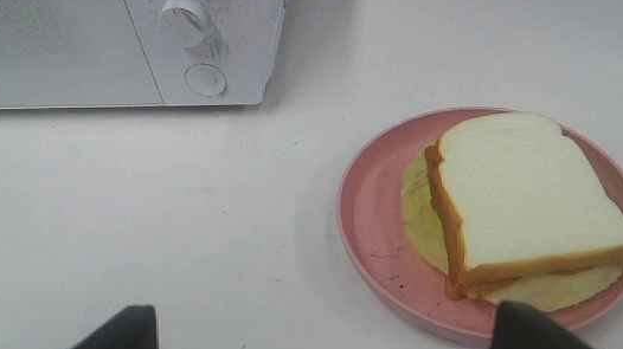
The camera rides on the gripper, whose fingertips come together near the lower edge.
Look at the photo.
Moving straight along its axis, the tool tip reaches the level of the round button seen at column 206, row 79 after 422 millimeters.
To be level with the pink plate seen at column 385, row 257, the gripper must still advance 281 millimeters.
